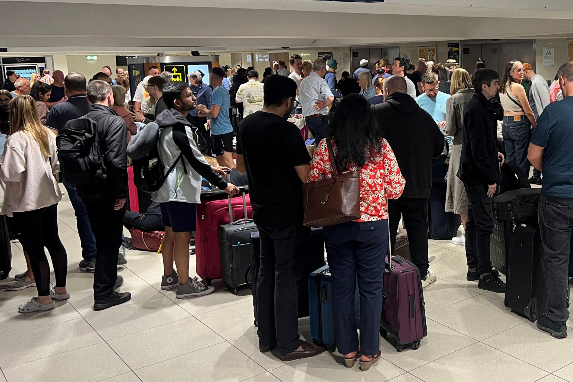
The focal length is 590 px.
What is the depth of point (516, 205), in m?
3.85
